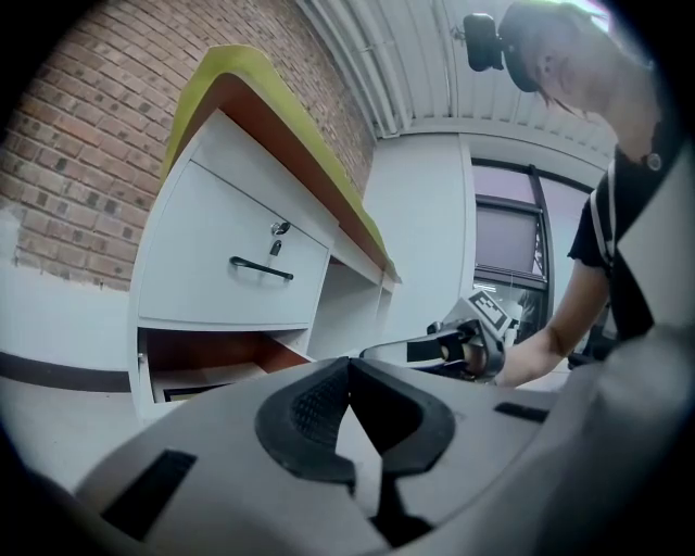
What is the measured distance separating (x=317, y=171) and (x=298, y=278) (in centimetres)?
19.4

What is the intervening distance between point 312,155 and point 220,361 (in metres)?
0.473

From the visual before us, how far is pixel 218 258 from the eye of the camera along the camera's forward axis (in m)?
0.176

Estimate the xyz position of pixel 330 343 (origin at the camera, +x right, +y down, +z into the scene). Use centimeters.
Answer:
(-8.8, 37.1, 89.3)

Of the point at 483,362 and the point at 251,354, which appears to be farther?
the point at 251,354

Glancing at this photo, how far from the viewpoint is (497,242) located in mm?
1342

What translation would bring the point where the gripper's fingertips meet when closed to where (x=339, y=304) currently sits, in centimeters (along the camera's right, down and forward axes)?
(-4.7, 9.5, 81.0)

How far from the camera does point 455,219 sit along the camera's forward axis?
1.298 m

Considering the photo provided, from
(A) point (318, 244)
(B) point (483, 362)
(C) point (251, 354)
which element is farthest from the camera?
(C) point (251, 354)

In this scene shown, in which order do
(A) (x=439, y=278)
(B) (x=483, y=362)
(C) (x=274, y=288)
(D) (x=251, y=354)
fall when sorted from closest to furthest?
1. (B) (x=483, y=362)
2. (C) (x=274, y=288)
3. (D) (x=251, y=354)
4. (A) (x=439, y=278)

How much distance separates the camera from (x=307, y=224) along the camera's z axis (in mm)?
309

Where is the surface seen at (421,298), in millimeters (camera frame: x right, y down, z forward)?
(628, 164, 1292)

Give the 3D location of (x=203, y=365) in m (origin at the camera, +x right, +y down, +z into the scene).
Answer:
(-0.329, 0.201, 0.282)

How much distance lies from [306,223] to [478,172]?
2437 millimetres

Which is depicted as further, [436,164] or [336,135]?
[436,164]

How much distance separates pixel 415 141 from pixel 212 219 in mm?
2459

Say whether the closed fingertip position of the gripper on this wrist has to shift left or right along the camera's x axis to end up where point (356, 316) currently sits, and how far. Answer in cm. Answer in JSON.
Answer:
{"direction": "right", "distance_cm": 4.8}

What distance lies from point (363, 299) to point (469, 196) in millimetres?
1488

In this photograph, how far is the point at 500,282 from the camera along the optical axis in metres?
1.269

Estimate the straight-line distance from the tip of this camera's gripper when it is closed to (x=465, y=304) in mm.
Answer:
144

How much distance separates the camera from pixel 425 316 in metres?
1.252

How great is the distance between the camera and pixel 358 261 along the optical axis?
1.931 feet

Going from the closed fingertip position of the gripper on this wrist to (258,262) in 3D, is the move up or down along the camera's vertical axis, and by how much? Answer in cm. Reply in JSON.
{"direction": "up", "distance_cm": 7.8}

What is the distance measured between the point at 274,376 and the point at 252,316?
0.620 ft

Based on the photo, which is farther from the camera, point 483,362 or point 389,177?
point 389,177

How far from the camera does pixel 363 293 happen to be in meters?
0.871

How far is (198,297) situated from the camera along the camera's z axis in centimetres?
15.8
